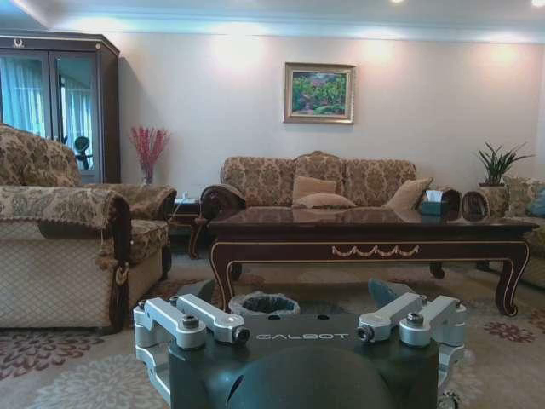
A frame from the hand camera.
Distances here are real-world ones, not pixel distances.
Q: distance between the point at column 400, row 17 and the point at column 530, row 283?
About 117 in.
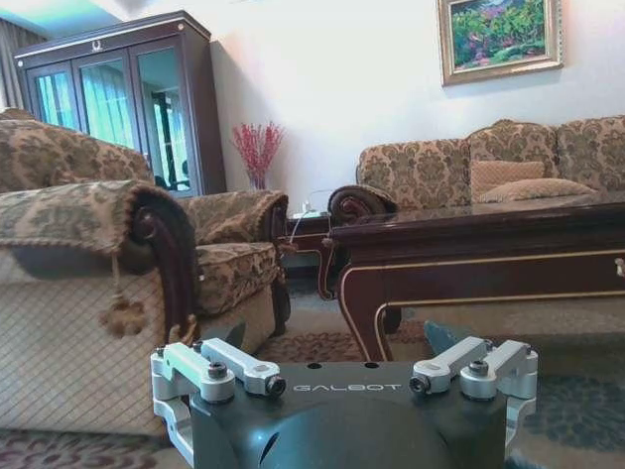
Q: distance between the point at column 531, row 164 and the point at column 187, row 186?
About 95 in.
